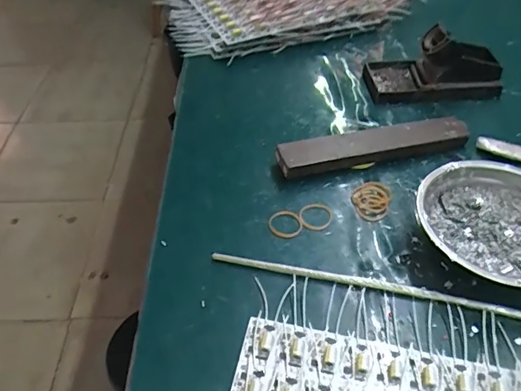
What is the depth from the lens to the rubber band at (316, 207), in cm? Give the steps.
Opposite edges: (298, 216), (332, 216)
Real span across the line of sight ≈ 3.0 cm
Span in the image = 332 − 298 = 34 px
Focal length ≈ 460 px
Depth = focal length × real span ÷ span in the image = 460 × 3.0 ÷ 34 = 40.6 cm
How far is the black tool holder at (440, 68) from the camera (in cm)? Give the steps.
Opposite edges: (361, 72), (500, 65)
Real span across the line of sight ≈ 16.2 cm
Span in the image = √((500 − 361)² + (72 − 65)²) = 139 px
Depth = focal length × real span ÷ span in the image = 460 × 16.2 ÷ 139 = 53.6 cm
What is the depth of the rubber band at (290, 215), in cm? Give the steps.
Opposite edges: (268, 224), (302, 225)
Real span across the line of sight ≈ 3.1 cm
Span in the image = √((302 − 268)² + (225 − 224)²) = 34 px
Depth = focal length × real span ÷ span in the image = 460 × 3.1 ÷ 34 = 41.9 cm
